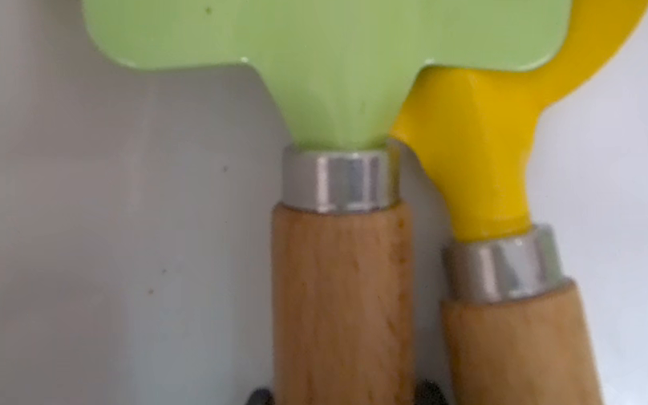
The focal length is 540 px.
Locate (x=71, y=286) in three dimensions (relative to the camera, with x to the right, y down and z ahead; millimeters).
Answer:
(-42, 12, 96)

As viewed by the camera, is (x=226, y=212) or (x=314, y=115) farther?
(x=226, y=212)

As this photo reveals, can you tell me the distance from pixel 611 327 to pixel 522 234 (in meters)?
0.036

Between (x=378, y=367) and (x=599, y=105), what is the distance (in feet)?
0.185

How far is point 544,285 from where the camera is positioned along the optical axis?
0.256 feet

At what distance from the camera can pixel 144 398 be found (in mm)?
102

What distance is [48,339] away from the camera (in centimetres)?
9.8

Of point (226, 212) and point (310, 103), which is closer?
point (310, 103)

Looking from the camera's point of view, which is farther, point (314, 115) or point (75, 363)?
point (75, 363)

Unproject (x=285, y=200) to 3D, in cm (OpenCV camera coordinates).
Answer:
(-0.5, -0.1, 7.8)

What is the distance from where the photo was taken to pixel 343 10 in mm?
70

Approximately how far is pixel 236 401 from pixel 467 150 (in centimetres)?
5.9

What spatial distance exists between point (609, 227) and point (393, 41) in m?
0.053

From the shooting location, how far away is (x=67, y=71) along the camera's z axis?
86 mm

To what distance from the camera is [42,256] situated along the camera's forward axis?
94mm

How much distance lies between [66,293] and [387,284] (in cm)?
5.6

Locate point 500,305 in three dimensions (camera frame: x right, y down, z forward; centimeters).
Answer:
(2.5, 1.3, 7.7)

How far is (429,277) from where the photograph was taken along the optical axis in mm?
92

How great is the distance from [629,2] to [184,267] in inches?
3.22

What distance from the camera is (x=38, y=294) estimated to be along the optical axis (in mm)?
96

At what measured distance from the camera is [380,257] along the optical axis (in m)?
0.074
